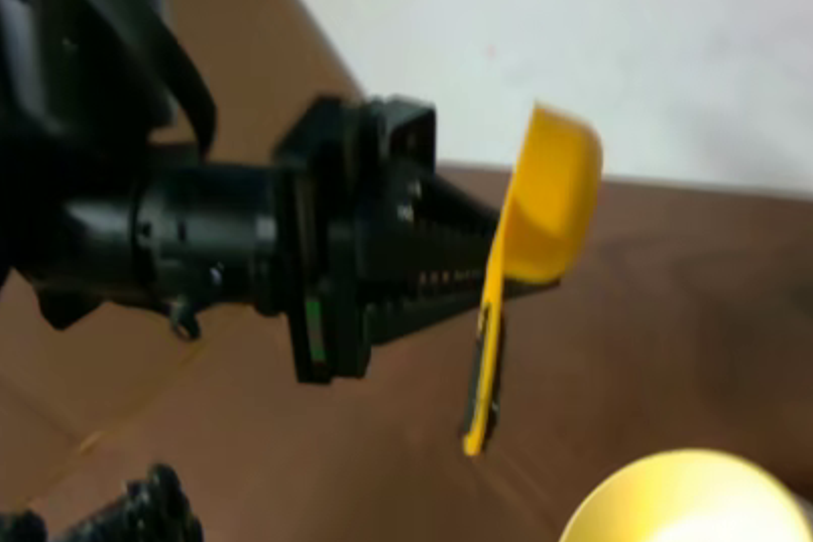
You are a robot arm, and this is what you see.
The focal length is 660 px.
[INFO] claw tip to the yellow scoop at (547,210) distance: 13.1 cm
